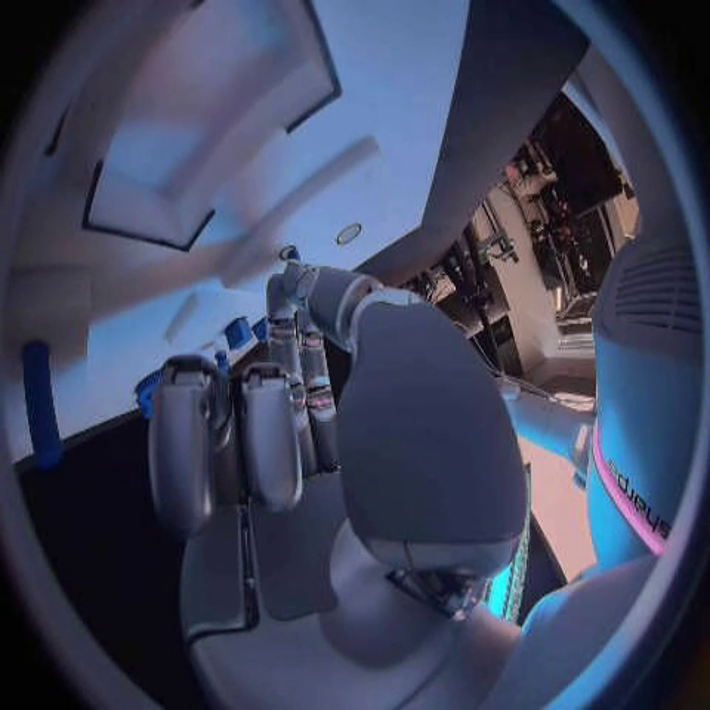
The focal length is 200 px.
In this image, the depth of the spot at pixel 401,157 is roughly 10 cm.
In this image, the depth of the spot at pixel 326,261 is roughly 17 cm.
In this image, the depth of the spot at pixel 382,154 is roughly 9 cm.
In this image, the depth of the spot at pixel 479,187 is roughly 20 cm.
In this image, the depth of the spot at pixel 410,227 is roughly 22 cm.
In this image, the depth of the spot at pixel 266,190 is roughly 8 cm.
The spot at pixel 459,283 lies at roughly 56 cm from the camera.
